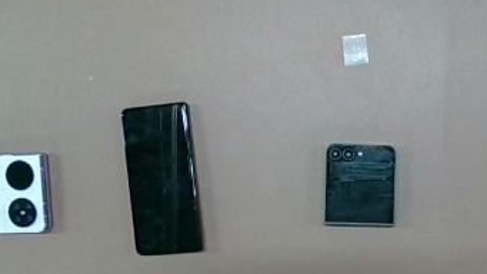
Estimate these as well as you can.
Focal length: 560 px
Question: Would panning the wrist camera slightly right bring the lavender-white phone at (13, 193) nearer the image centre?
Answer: no

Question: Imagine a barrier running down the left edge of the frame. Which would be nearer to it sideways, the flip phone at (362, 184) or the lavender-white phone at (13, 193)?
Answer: the lavender-white phone

